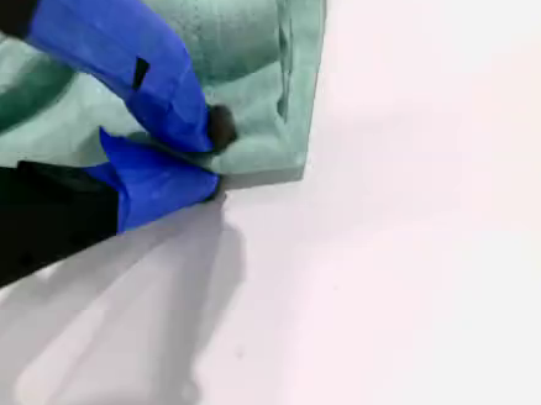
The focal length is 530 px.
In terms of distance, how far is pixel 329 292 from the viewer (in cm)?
12.0

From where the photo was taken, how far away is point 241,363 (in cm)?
12.4

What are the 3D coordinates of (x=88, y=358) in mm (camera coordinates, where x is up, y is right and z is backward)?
(-44, -47, -139)

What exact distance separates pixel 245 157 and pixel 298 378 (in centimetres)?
5.5

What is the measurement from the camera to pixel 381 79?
0.129m

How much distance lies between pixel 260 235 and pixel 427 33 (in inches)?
2.64

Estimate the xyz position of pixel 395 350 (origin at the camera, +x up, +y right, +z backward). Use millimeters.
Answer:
(-33, 26, -113)

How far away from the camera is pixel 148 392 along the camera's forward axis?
0.429 feet

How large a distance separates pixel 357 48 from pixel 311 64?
0.045 ft

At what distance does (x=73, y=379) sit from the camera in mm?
139

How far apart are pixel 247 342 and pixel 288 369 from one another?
11 millimetres

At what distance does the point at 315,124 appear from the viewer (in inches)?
5.20

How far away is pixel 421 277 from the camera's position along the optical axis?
0.375ft

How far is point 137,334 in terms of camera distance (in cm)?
13.6

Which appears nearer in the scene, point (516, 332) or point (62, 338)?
point (516, 332)

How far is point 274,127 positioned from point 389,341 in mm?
57

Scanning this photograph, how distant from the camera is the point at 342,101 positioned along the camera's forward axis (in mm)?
131

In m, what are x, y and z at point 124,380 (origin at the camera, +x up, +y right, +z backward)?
(-0.048, -0.036, -0.134)

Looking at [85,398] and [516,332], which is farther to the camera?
[85,398]
